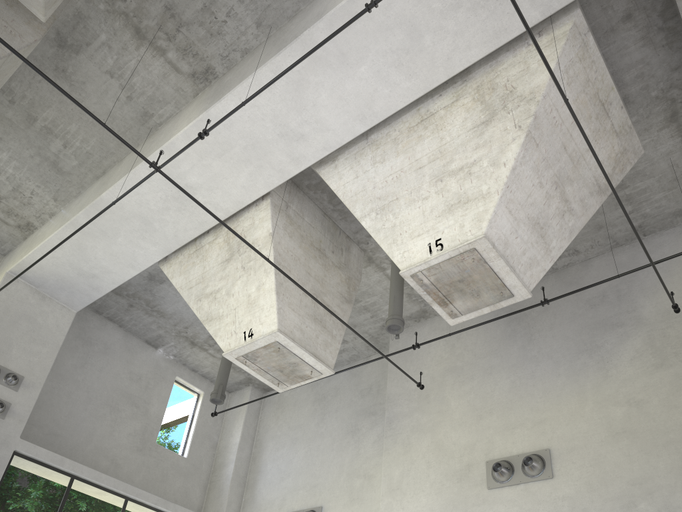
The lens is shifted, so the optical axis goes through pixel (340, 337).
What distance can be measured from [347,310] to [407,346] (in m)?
2.77

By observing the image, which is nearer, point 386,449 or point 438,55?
point 438,55

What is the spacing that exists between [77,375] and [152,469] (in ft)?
8.35

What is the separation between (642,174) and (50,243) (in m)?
9.39

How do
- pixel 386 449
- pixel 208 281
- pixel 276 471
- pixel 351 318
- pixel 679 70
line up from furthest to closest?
pixel 276 471
pixel 351 318
pixel 386 449
pixel 208 281
pixel 679 70

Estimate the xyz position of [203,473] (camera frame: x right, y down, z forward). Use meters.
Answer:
(-3.19, 3.16, 13.57)

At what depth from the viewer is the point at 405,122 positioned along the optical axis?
24.2 ft

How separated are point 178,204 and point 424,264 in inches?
166

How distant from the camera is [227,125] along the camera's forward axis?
25.0 ft

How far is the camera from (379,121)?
7375 mm

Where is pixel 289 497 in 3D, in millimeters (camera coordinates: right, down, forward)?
(-1086, 3367, 12307)

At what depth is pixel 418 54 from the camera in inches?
261

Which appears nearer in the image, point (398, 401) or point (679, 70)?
point (679, 70)

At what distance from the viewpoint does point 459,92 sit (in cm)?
693

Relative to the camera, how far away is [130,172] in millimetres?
8435

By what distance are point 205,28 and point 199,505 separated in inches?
384

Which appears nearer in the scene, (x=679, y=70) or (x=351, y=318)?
(x=679, y=70)

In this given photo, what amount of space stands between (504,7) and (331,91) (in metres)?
2.12

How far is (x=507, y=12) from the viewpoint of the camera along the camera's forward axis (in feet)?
20.3

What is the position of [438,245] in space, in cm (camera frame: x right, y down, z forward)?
(110, -104, 661)

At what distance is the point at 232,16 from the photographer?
723 centimetres

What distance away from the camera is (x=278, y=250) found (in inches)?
329

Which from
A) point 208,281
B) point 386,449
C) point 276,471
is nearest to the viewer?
point 208,281
